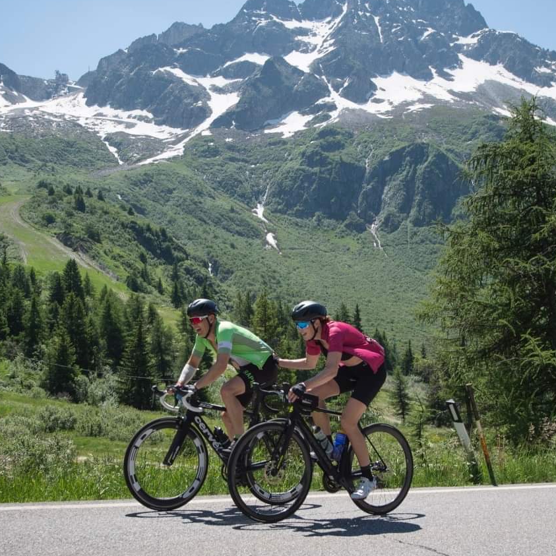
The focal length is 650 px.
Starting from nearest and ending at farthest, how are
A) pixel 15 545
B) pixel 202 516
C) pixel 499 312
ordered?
pixel 15 545 < pixel 202 516 < pixel 499 312

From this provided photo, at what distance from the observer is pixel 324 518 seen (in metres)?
6.66

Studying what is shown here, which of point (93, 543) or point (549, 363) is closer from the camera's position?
point (93, 543)

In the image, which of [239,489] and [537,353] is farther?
[537,353]

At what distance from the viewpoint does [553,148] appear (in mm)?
17515

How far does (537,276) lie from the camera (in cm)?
1673

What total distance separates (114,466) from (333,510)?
3.42 m

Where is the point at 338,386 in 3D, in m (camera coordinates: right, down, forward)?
(0.67, 1.20, 7.19)

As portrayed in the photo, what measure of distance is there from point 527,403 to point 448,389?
10.9 metres

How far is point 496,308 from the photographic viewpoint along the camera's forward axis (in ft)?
55.3

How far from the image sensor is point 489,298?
1721 centimetres

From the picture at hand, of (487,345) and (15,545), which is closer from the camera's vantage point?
(15,545)

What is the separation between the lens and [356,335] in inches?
282

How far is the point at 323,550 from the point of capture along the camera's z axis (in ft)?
17.2

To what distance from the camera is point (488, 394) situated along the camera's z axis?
16.9 meters

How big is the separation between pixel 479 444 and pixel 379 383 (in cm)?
670

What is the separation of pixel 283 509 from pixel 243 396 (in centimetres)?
159

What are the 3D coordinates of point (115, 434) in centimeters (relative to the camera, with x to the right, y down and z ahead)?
(-1476, 1426, 5985)

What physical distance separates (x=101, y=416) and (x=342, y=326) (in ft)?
205

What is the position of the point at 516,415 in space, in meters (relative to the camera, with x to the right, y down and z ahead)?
(6.16, 3.57, 16.58)

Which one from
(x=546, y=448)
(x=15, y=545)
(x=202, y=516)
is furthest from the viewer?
(x=546, y=448)

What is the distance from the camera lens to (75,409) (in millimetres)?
71845

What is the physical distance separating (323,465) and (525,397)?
11336 millimetres
